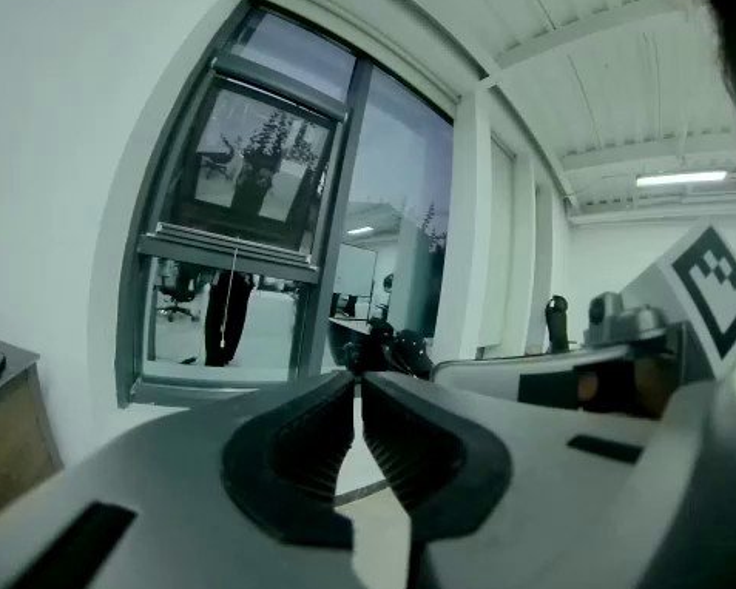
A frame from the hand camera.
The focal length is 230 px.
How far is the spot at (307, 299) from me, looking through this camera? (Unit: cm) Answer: 108.7 centimeters.
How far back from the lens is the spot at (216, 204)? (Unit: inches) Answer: 29.9 inches.
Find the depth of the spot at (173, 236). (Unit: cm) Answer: 67.6 centimeters.
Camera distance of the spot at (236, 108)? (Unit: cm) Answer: 70.5 centimeters.
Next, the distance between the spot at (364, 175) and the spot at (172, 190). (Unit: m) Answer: 0.938 meters.
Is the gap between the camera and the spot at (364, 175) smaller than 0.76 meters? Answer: No.
